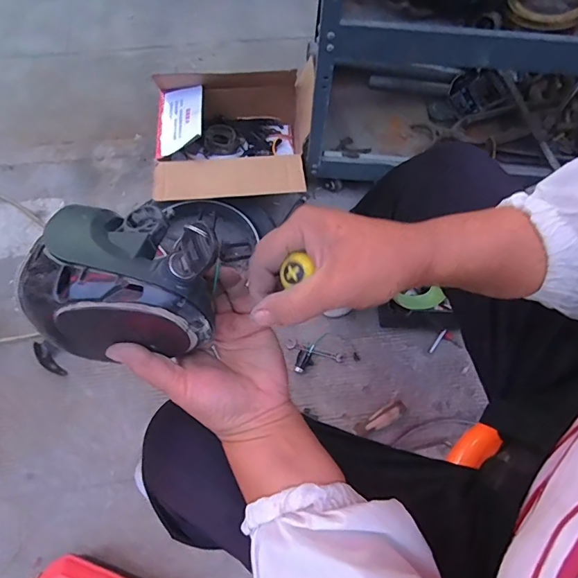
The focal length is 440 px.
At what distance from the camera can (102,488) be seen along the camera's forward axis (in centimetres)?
82.3

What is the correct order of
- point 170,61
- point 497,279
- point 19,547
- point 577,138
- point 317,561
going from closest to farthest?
point 317,561, point 497,279, point 19,547, point 577,138, point 170,61

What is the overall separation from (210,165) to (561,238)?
30.35 inches

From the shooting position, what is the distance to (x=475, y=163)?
22.97 inches

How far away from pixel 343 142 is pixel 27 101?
88.7 centimetres

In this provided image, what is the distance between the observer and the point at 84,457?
84.3 centimetres

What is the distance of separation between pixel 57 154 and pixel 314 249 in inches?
43.19

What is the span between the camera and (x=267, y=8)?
1.350 metres

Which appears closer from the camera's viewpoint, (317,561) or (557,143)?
(317,561)

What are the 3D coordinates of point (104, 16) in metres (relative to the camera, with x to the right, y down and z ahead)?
(-0.576, -0.851, 1.369)

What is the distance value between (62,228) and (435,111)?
103.8 cm

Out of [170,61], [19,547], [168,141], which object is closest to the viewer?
[19,547]

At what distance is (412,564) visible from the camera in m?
0.308

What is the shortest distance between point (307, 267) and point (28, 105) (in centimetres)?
127.0

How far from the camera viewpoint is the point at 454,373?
3.010 ft

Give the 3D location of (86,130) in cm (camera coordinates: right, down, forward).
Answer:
(-54.4, -42.5, 117.4)

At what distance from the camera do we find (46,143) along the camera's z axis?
1.149 meters

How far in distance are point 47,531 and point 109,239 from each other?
0.739m

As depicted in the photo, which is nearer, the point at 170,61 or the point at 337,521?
the point at 337,521

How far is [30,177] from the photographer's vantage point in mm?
1101

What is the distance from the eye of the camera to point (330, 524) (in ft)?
0.931

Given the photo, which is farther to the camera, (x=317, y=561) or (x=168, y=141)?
(x=168, y=141)

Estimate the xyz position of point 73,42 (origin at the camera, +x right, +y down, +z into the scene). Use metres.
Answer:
(-0.650, -0.744, 1.321)
